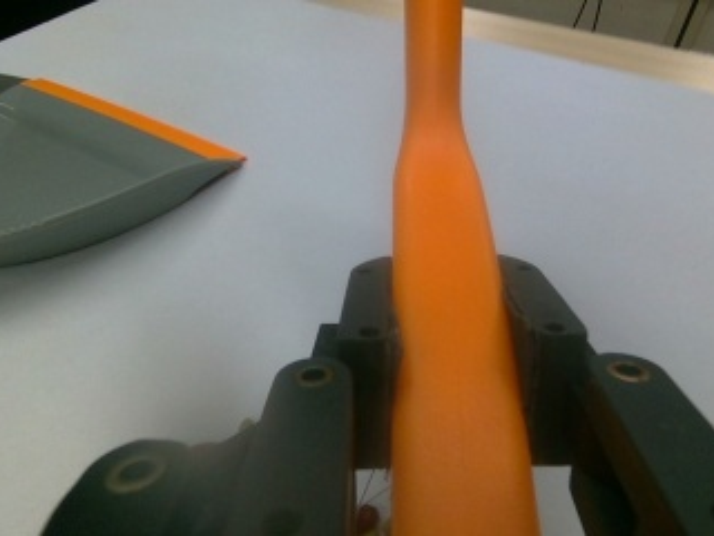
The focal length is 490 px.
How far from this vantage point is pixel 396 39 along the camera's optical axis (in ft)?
1.136

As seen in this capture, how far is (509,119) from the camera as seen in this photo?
27.0 cm

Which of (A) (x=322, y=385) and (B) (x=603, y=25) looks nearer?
(A) (x=322, y=385)

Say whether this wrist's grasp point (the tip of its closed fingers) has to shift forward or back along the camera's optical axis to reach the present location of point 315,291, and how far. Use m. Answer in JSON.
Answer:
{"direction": "forward", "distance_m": 0.088}

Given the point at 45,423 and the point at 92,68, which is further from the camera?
the point at 92,68

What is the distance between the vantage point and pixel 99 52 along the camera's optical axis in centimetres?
36.0

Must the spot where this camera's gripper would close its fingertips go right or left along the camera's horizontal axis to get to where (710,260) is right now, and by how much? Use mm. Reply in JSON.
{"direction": "right", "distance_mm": 132}

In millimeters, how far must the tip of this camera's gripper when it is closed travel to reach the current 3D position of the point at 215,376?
100

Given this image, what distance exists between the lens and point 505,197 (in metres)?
0.228

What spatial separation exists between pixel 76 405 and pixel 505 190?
0.646ft

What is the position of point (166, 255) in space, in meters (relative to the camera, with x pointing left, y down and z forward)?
(0.083, -0.005, 0.220)

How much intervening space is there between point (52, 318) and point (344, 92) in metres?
0.198

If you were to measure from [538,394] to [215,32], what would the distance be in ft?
1.253

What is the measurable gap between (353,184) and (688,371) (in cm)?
16.3

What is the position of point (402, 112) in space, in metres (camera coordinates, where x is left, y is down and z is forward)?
(-0.027, -0.091, 0.282)

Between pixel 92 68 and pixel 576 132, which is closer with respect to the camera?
pixel 576 132

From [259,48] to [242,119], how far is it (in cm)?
9.2

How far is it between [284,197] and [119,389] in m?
0.110

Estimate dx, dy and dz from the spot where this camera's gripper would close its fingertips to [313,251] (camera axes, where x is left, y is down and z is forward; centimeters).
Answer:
(3.7, -1.4, 10.3)

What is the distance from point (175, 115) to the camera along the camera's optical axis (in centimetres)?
29.7

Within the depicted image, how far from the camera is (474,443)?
0.218 feet

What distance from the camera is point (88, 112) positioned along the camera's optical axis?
0.962 feet

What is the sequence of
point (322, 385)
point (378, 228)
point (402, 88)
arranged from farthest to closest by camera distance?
point (402, 88) > point (378, 228) > point (322, 385)

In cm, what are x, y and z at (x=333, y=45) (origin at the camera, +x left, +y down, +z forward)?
(1.6, -15.8, 34.5)

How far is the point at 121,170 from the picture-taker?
25.8cm

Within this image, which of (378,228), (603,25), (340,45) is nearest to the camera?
(378,228)

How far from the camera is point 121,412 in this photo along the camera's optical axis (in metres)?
0.171
